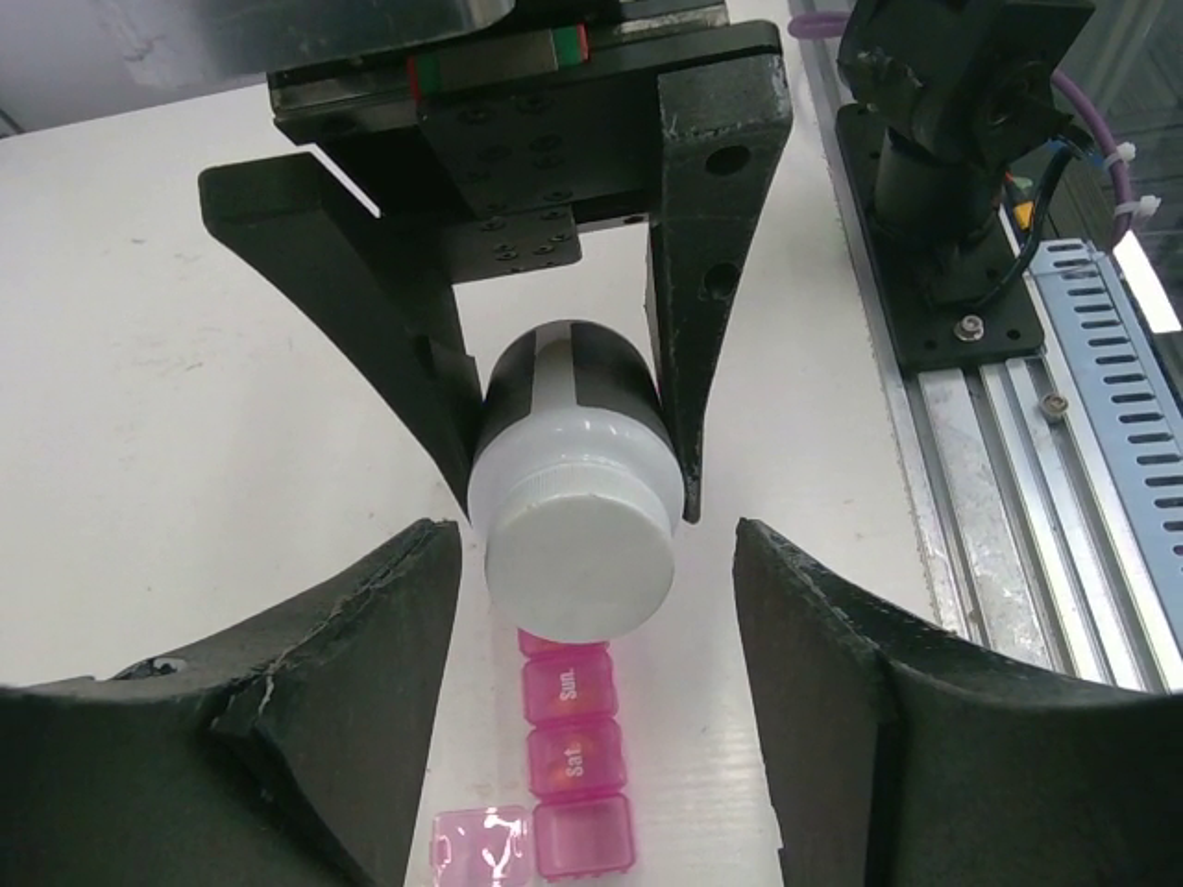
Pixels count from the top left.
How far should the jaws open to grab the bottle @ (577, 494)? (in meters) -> Approximately 0.049 meters
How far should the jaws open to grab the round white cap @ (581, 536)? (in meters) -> Approximately 0.037 meters
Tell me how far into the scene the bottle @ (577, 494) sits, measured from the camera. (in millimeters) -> Approximately 140 millimeters
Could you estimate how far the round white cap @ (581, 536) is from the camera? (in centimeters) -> Approximately 14.5 centimeters
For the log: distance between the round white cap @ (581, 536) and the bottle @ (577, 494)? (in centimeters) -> Approximately 1.0 centimeters
